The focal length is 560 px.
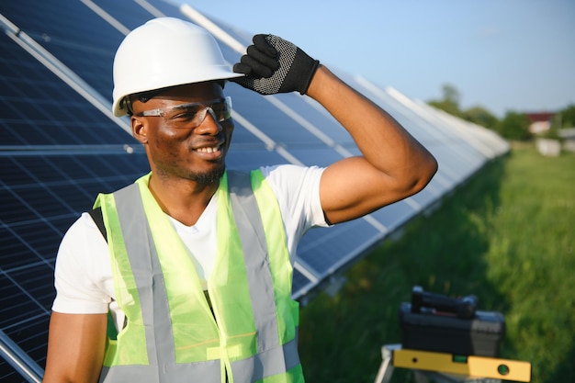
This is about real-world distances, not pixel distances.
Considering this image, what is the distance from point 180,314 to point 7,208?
106 cm

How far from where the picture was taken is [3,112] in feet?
10.1

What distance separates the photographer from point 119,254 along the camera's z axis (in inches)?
74.1

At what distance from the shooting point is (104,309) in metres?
1.88

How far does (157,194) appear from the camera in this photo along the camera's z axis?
7.04ft

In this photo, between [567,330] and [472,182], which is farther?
[472,182]

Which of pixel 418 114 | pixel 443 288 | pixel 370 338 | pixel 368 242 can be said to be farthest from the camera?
pixel 418 114

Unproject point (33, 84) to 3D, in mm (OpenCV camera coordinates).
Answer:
(-1557, -659, 3426)

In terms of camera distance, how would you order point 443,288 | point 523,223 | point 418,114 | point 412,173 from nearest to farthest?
point 412,173 → point 443,288 → point 523,223 → point 418,114

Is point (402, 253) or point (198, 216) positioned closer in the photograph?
point (198, 216)

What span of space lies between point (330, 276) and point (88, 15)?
3291 mm

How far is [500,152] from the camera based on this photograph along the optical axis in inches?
1346

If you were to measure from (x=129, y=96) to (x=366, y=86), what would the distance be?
43.2 feet

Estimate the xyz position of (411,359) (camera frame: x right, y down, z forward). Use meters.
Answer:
(0.73, 0.99, 3.29)

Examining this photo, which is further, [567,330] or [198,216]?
[567,330]

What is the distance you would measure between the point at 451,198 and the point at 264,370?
1310cm

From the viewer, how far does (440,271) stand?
7660mm

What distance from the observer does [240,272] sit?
2021 millimetres

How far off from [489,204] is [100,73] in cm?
1119

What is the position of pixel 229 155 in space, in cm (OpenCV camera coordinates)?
(-43, -26, 407)

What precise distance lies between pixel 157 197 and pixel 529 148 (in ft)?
238

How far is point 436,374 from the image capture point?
336cm

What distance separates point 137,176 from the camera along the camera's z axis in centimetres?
325
